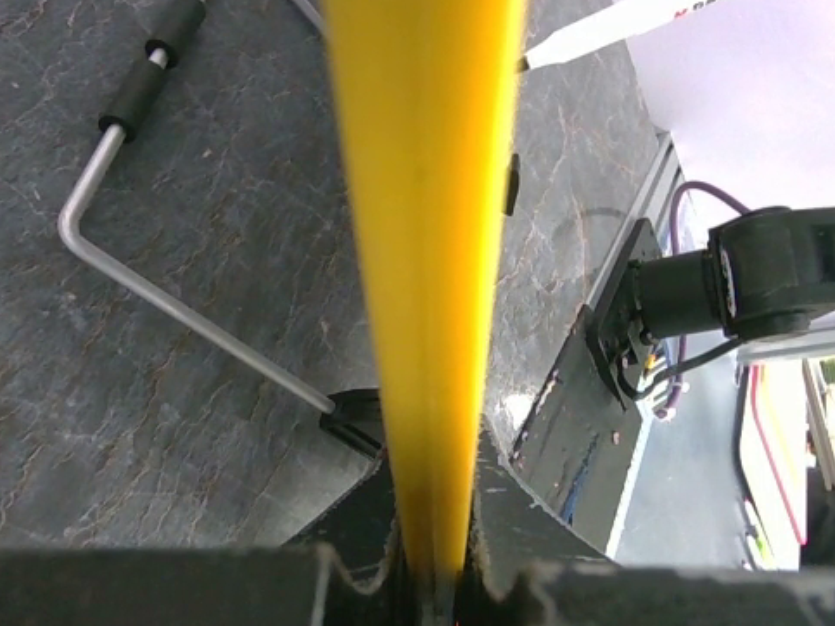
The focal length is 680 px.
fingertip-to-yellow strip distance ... 12 centimeters
